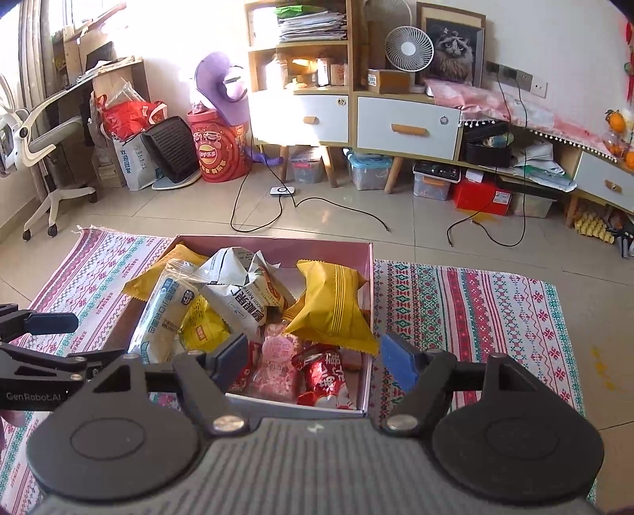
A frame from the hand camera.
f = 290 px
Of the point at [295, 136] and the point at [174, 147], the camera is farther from the point at [174, 147].
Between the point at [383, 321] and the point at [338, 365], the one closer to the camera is the point at [338, 365].
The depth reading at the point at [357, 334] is 22.0 centimetres.
